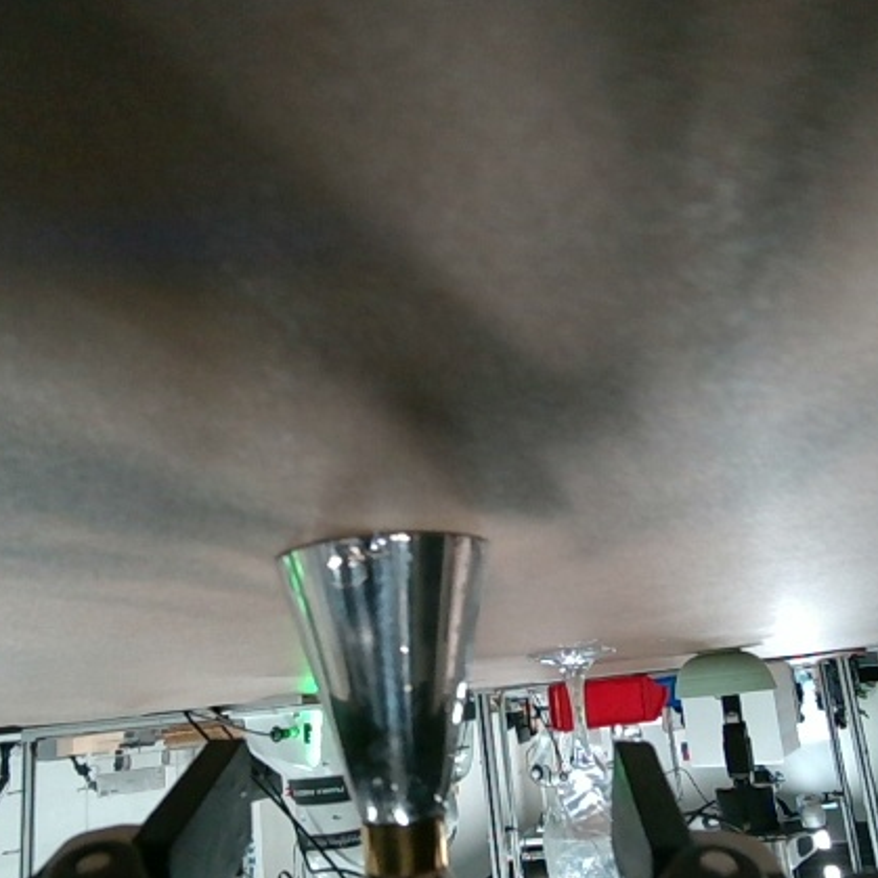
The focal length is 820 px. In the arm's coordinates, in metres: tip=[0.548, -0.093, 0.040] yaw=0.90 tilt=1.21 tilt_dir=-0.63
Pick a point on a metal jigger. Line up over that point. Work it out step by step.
Metal jigger: pixel (382, 602)
Where the gripper would land: (406, 581)
Gap right in the image ≈ -0.002 m
Gap up in the image ≈ 0.033 m, ignoring height (the point only appears below the landing spot because of the viewpoint)
Image right, in the arm's axes = (cos(yaw), sin(yaw)) = (cos(0.90), sin(0.90)) = (0.622, 0.783)
Image up, in the arm's axes = (-sin(yaw), cos(yaw)) = (-0.783, 0.622)
Move = gap right * image right + gap up * image up = -0.002 * (0.622, 0.783) + 0.033 * (-0.783, 0.622) = (-0.027, 0.019) m
Target = tip + move = (0.548, -0.093) + (-0.027, 0.019) = (0.521, -0.074) m
Length of the move = sqrt((-0.027)^2 + 0.019^2) = 0.033 m
Lined up before the move (within 0.02 m)? 0.033 >= 0.02, so no
